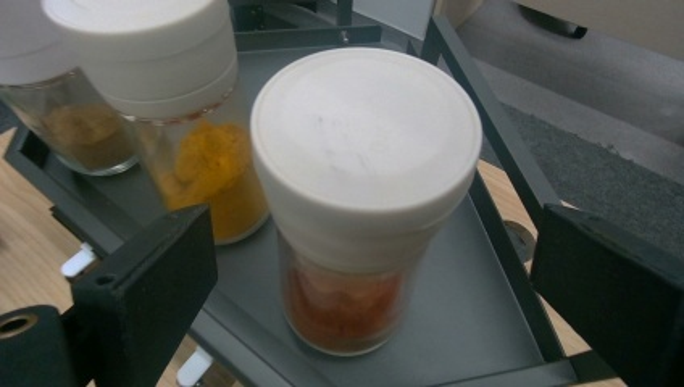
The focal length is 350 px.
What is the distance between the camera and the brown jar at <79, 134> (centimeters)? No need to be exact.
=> approx. 19 centimeters
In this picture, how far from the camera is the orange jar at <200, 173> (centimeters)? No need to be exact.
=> approx. 15 centimeters
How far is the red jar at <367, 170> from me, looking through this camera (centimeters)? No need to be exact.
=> approx. 8 centimeters
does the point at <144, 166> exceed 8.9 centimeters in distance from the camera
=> yes
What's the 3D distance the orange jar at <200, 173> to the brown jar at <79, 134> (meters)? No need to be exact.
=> approx. 0.10 meters
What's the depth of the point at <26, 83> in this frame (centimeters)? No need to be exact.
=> approx. 16 centimeters
